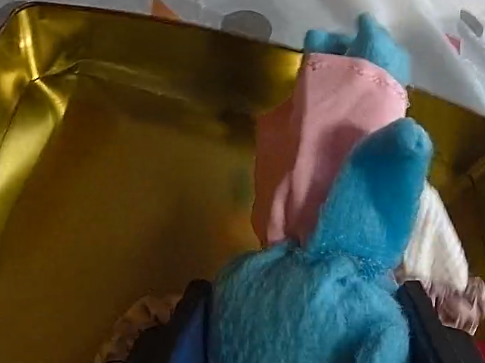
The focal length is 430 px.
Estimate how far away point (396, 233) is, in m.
0.112
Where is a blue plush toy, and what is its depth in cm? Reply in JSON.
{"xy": [308, 333], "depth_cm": 9.4}
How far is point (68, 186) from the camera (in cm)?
17.7
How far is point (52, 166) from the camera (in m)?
0.179
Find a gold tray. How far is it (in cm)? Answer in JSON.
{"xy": [86, 176], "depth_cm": 18.3}
